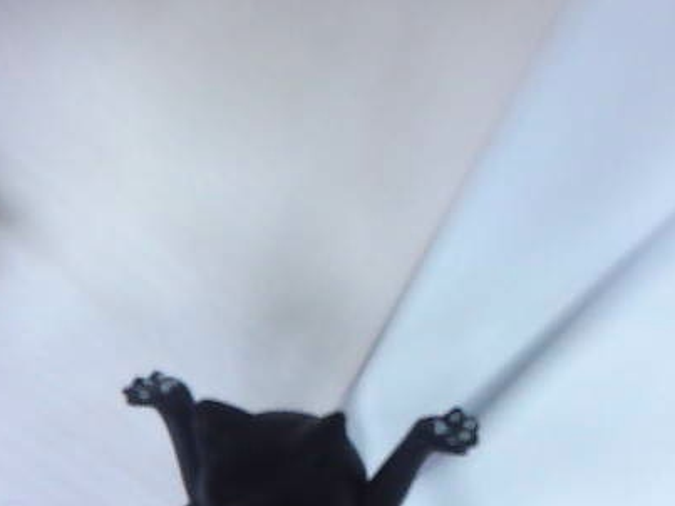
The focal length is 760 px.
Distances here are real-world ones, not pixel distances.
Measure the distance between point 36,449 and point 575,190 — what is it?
0.106m

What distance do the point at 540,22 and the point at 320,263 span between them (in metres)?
0.050

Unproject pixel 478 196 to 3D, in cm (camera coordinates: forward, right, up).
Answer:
(11.8, 2.2, 0.9)

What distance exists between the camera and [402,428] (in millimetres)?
134

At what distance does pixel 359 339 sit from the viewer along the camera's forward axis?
129 mm

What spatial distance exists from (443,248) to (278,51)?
0.131 feet

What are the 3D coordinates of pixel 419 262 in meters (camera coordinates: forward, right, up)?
(0.123, 0.013, -0.001)

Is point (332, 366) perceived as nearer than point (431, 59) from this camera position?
No

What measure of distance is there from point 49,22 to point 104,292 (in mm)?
44

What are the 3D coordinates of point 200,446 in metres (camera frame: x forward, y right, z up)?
(0.096, -0.017, -0.024)

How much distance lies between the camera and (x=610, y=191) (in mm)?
115

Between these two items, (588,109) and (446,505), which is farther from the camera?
(446,505)

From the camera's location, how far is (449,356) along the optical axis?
0.129 m

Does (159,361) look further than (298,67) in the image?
Yes

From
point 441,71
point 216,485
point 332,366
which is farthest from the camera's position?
point 332,366

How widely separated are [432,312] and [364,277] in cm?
1.3

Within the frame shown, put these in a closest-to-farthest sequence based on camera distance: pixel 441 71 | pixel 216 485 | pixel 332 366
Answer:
pixel 216 485 → pixel 441 71 → pixel 332 366

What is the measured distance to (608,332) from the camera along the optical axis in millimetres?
124

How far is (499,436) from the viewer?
133mm

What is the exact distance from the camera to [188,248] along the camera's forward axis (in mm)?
127

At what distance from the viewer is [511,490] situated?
0.136 meters

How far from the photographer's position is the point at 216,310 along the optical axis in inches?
5.12

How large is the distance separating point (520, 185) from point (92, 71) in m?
0.068
